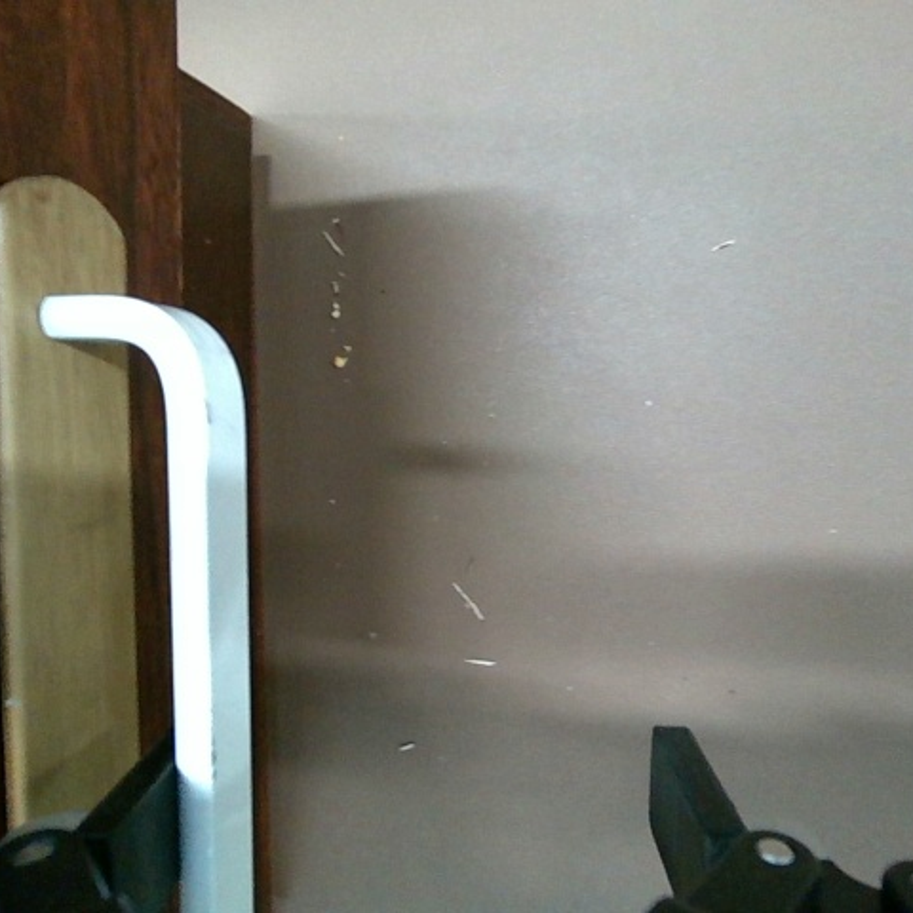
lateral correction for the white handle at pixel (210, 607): left by 4 centimeters
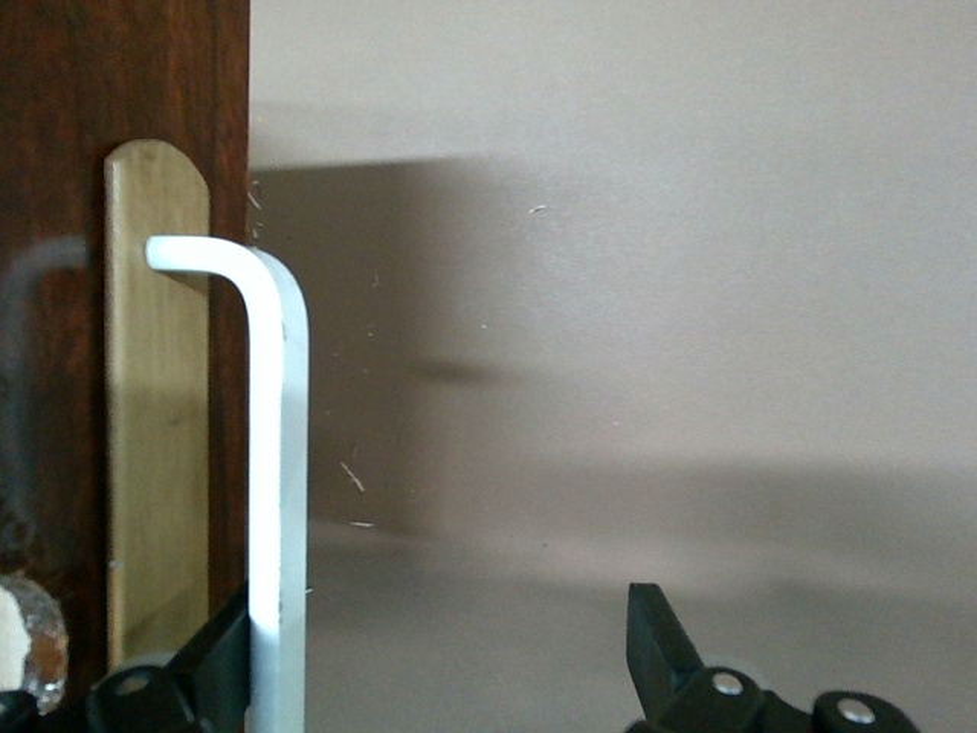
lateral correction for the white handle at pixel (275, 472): left by 3 centimeters
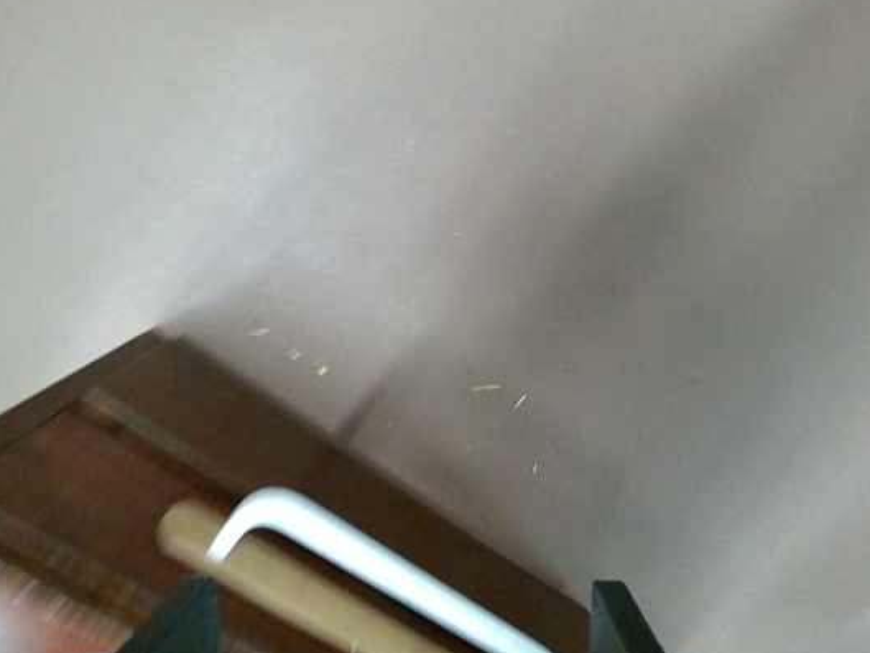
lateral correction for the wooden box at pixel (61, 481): left by 13 centimeters
